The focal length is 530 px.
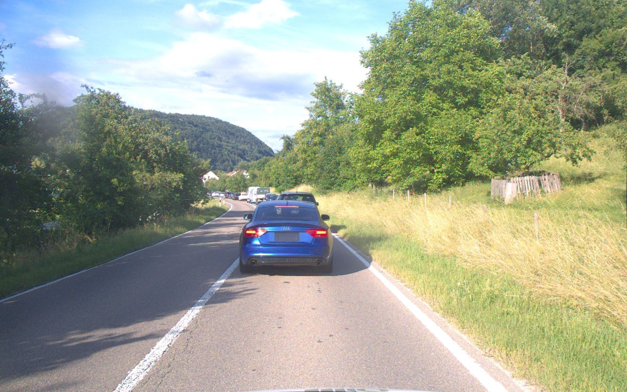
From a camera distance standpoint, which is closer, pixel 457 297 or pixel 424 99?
pixel 457 297

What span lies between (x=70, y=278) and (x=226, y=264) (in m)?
3.13

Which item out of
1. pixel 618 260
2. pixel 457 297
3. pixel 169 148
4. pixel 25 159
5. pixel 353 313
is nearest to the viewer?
pixel 353 313

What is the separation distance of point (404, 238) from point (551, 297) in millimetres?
9045

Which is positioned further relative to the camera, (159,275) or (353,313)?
(159,275)

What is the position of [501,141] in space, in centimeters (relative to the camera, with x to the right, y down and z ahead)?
(767, -205, 2211)

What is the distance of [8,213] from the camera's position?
9.63 m

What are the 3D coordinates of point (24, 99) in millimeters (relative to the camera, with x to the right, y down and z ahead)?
(-6849, -2067, 12286)

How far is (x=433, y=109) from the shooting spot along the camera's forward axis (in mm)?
31130

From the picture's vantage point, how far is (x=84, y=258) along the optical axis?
11645 millimetres

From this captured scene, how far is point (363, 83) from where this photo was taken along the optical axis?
36241 millimetres

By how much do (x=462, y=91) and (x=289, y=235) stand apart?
27.4 meters

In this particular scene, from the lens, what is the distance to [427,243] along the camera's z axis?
43.3 feet

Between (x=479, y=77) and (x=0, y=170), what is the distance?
26.3 m

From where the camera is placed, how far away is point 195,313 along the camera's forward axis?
22.3 ft

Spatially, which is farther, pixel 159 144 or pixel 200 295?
pixel 159 144

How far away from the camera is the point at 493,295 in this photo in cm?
716

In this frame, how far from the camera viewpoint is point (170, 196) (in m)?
31.3

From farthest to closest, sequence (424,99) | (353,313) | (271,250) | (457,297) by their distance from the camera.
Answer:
1. (424,99)
2. (271,250)
3. (457,297)
4. (353,313)

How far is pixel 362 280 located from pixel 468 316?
3.33 meters

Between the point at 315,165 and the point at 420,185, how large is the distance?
28.9m

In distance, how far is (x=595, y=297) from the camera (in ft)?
20.1

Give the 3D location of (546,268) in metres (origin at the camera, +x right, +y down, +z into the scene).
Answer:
(3.65, 1.14, 8.42)
